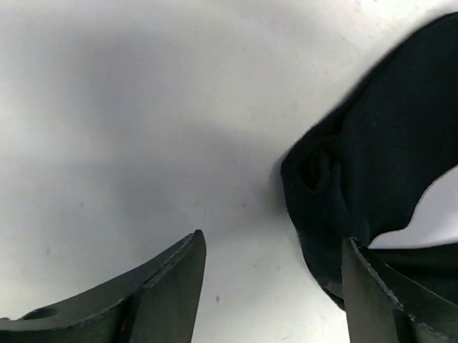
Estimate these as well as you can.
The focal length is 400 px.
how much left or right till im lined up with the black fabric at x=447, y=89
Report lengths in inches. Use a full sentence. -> The horizontal offset in the image from the tool tip to the black fabric at x=447, y=89 is 3.4 in to the right.
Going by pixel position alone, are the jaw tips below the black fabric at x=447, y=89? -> Yes.
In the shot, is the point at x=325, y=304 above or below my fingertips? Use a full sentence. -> The point at x=325, y=304 appears below the fingertips in the shot.
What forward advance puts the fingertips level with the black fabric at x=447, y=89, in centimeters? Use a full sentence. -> In the gripper's forward direction, the gap from the tips to the black fabric at x=447, y=89 measures 9.2 cm.
